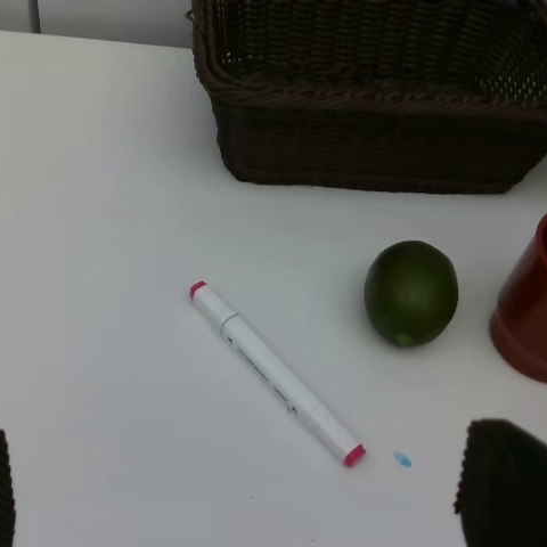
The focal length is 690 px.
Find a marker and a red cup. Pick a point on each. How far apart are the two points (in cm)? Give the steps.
Marker: at (303, 403), depth: about 43.0 cm
Red cup: at (533, 318), depth: about 42.6 cm
Gap across the image: about 14.9 cm
Depth gap = 43.0 - 42.6 = 0.4 cm
Total distance = sqrt(gap across the image^2 + depth gap^2) = sqrt(14.9^2 + 0.4^2) = 14.9 cm
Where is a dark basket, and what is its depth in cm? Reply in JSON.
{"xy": [394, 96], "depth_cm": 46.6}
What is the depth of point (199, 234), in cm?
52.8
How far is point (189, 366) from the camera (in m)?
0.453
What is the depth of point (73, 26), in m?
0.681
